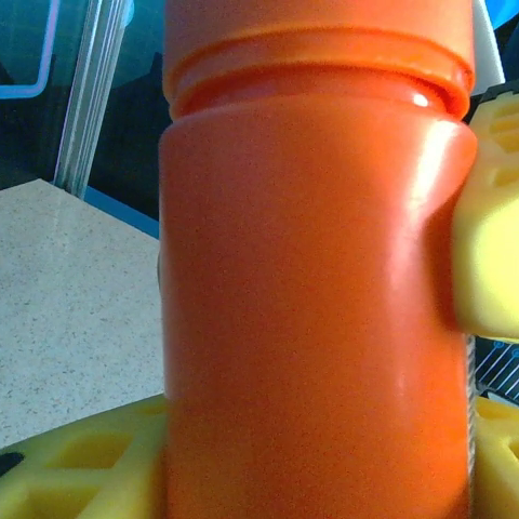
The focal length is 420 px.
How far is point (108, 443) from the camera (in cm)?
6.7
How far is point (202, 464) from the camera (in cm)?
5.3
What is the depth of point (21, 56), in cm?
53.1
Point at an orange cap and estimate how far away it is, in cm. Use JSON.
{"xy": [418, 38], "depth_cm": 5.1}
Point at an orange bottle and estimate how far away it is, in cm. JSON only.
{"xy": [318, 150], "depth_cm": 4.6}
